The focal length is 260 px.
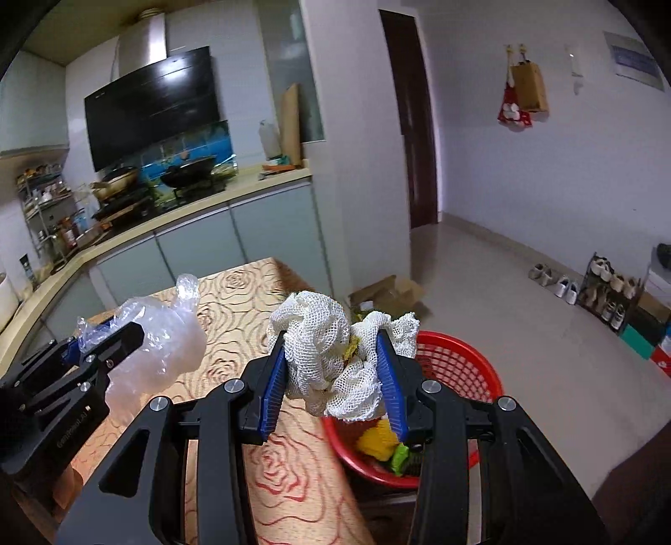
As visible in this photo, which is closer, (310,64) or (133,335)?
(133,335)

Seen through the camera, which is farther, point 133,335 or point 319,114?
point 319,114

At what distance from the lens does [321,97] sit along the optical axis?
72.0 centimetres

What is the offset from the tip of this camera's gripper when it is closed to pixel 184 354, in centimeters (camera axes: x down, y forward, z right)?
(1.9, 2.3, -10.5)

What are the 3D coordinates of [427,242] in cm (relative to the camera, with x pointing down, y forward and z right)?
(-25.7, 195.3, 74.9)

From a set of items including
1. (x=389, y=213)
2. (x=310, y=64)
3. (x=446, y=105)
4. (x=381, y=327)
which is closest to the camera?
(x=381, y=327)

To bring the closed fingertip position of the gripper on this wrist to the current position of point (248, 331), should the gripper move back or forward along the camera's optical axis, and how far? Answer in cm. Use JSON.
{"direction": "forward", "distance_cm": 24.8}

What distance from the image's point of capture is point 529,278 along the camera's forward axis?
52.91 inches

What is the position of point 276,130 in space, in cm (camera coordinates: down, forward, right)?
(-87.3, 136.0, -33.9)

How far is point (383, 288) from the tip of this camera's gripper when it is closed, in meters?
1.058

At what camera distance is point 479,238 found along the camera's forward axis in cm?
189.3

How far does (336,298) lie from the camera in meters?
1.407

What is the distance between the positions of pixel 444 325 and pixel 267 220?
986 millimetres

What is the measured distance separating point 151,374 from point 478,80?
2206 millimetres

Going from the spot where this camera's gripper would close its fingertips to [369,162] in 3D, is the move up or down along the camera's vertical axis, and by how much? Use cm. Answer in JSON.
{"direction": "up", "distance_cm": 45.8}

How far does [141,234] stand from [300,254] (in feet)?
2.497

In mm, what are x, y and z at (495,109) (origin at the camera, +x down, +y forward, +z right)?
(-1175, 1279, 1147)

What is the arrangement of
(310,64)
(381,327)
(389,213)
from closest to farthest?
(381,327), (310,64), (389,213)

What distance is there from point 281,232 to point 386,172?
535 mm

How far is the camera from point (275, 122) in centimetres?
137.0

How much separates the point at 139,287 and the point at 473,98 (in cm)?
243.7

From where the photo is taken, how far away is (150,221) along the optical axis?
2.887 feet

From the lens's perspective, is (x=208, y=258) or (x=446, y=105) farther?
(x=446, y=105)

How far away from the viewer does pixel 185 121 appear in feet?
3.555

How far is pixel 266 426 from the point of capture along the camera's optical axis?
0.066 meters

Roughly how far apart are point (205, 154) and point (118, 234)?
2.402 ft

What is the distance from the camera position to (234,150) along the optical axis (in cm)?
136.6
